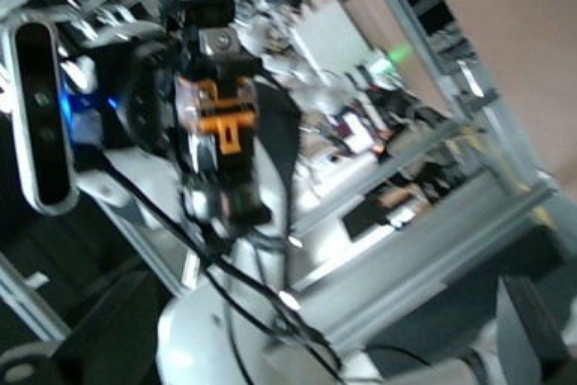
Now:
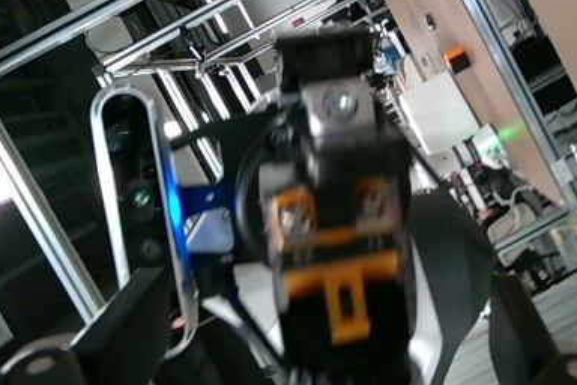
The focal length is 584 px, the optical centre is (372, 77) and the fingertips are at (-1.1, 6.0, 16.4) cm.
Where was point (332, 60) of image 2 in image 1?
[214, 16]
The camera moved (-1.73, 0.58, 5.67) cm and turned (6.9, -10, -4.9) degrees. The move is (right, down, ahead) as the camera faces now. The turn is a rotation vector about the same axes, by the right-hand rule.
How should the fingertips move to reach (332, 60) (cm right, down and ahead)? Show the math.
Match in image 1: (214, 16)
Lens distortion: small
Corrected for the turn = (214, 16) rotated by (-6.9, 10, 4.9) degrees = (323, 79)
Parallax in y = 79 − 60 = 19 px
Pixels from centre = 79 − 77 = 2 px
Depth = (focal length × move down − pixels from centre × move ahead) / parallax = (584 × 0.58 − 2 × 5.67) / 19 = (338.72 − 11.34) / 19 = 327.38 / 19 = 17.2 cm
Right of the camera = (x − centre x) × depth / focal length = (332 − 372) × 17.2 / 584 = -1.2 cm
Down from the camera = (y − centre y) × depth / focal length = (60 − 77) × 17.2 / 584 = -0.5 cm
Offset = (right, down, depth) − fingertips = (-1.2, -0.5, 17.2) − (-1.1, 6.0, 16.4) = (-0.1, -6.5, 0.8) cm
Between the fingers? no
